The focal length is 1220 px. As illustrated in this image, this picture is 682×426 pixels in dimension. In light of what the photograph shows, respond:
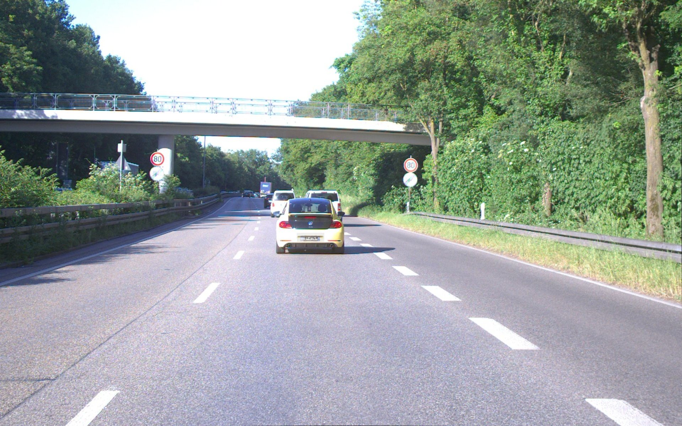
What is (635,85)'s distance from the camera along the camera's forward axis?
33.3 meters

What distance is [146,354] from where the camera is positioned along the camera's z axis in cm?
1190

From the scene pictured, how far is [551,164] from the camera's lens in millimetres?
42865

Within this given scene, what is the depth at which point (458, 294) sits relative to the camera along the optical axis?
65.5 feet

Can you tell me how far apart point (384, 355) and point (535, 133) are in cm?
3572

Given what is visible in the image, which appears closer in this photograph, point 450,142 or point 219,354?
point 219,354

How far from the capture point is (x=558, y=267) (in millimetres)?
26876

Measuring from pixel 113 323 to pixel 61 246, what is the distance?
51.8 feet

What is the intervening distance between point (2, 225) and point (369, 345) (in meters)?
14.3

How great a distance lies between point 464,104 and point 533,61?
843 inches

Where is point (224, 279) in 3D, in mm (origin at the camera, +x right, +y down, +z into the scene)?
(-2148, 1323, 22880)

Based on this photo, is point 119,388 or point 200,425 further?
point 119,388

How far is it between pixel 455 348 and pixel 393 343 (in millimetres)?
729

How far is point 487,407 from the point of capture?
9114 mm

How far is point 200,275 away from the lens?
23.8m

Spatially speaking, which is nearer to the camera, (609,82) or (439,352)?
(439,352)

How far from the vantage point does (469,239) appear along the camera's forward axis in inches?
1606

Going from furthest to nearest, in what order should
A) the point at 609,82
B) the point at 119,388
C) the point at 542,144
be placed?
the point at 542,144, the point at 609,82, the point at 119,388

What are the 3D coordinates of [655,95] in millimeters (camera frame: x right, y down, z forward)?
(7555, -2674, 28998)

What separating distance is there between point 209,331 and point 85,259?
14.8 m

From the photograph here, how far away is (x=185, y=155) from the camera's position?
7727 cm

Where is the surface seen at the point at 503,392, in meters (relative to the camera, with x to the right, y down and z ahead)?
(1.33, 1.47, 9.82)

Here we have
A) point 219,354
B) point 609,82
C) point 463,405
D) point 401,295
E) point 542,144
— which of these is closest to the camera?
point 463,405
